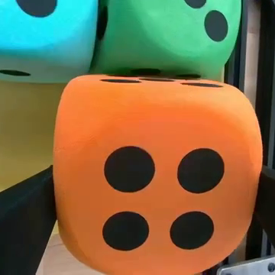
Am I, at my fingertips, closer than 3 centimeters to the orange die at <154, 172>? yes
